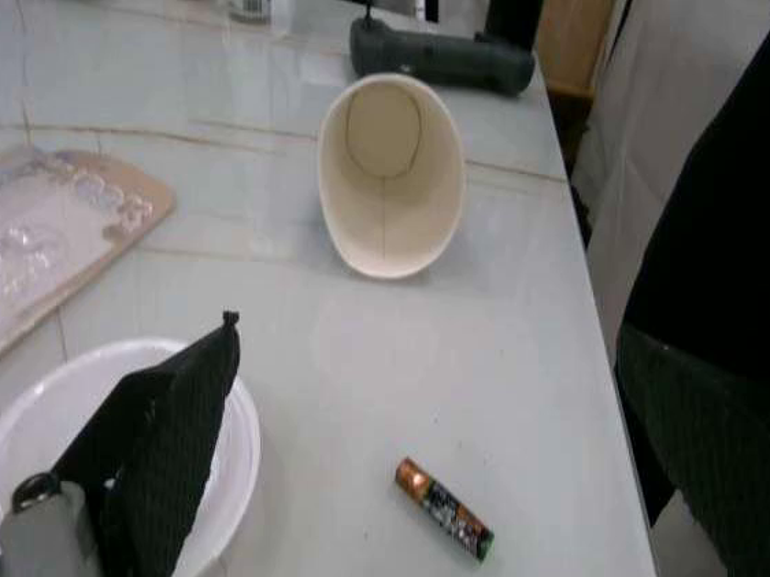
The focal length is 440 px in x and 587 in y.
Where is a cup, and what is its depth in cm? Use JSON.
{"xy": [377, 204], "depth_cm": 28.8}
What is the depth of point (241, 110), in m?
0.426
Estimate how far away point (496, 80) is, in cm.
51.4
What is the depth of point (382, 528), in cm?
18.9
